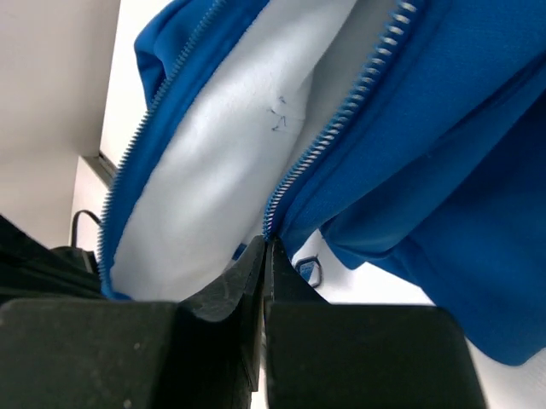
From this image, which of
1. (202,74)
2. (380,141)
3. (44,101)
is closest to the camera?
(380,141)

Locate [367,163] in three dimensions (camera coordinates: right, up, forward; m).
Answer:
(0.033, 0.015, 0.126)

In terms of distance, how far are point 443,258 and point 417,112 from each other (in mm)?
124

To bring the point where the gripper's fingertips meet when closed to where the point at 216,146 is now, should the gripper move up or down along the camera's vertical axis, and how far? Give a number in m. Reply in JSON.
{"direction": "up", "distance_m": 0.047}

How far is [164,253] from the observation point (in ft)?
0.649

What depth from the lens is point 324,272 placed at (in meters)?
0.287

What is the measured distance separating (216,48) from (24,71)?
1.667 feet

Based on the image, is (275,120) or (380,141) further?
(275,120)

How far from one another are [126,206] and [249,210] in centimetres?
6.8

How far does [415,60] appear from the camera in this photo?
0.344 ft

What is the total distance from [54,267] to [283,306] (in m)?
0.231

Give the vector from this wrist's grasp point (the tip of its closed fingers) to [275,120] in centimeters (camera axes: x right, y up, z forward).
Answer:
(0.3, 6.1, 2.4)

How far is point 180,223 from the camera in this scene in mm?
189

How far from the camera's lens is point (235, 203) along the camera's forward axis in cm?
19.4

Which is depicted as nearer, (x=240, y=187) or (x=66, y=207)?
(x=240, y=187)

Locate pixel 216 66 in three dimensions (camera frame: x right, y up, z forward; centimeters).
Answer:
(-3.0, 6.3, 15.3)

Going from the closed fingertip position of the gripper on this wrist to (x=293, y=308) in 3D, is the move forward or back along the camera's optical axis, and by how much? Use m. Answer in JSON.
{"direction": "back", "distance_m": 0.115}

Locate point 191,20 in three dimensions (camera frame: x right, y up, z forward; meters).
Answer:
(-0.074, 0.151, 0.275)

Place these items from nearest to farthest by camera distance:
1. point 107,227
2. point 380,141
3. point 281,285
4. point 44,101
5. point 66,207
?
point 281,285
point 380,141
point 107,227
point 44,101
point 66,207

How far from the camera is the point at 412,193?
0.570 feet

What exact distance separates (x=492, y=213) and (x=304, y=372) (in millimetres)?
197

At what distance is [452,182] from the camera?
162 millimetres

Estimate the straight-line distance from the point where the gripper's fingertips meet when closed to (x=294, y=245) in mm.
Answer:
13

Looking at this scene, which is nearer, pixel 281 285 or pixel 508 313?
pixel 281 285

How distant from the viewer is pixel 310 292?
0.282ft

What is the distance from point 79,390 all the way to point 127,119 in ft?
1.773

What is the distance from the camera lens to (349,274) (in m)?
0.272
